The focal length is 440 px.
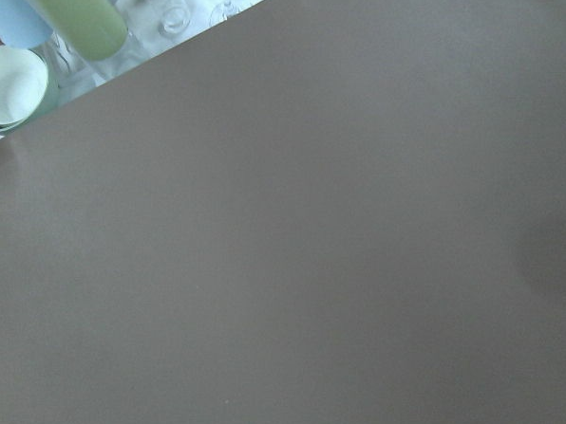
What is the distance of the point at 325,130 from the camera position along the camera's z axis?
480mm

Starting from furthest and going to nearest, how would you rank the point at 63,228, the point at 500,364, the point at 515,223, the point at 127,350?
the point at 63,228 > the point at 127,350 > the point at 515,223 > the point at 500,364

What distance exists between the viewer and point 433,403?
391 mm

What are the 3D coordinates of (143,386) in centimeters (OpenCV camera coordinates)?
(-13.8, 17.3, 43.9)

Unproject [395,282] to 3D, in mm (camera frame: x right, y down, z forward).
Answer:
(108, 68, 424)

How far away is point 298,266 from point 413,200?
0.437ft

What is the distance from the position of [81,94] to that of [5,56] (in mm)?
105

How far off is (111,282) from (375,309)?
0.278m

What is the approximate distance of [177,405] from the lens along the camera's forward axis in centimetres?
42.8

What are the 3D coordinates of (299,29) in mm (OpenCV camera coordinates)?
(20, -215, 520)

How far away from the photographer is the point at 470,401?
386 millimetres

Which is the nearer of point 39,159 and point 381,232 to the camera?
point 381,232

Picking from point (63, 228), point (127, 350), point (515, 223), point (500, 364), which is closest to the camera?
point (500, 364)

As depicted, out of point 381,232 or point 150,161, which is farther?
point 150,161

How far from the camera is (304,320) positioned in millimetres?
430

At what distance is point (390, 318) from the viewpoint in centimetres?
41.6

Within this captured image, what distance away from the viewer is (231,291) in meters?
0.450

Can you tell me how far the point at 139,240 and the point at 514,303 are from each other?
0.381m

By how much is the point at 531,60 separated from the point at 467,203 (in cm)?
17.4

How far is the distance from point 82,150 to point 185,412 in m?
0.319

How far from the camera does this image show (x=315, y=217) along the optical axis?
456 millimetres

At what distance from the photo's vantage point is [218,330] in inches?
17.37
